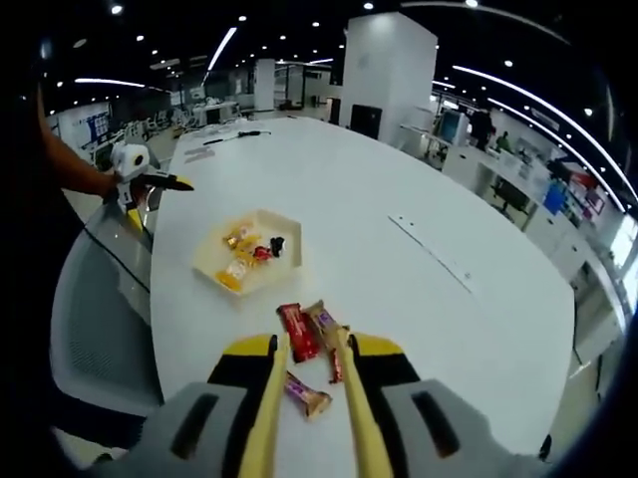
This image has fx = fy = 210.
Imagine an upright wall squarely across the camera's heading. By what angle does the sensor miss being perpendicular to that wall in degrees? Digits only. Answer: 49
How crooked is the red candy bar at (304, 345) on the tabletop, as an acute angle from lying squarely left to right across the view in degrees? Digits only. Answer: 68
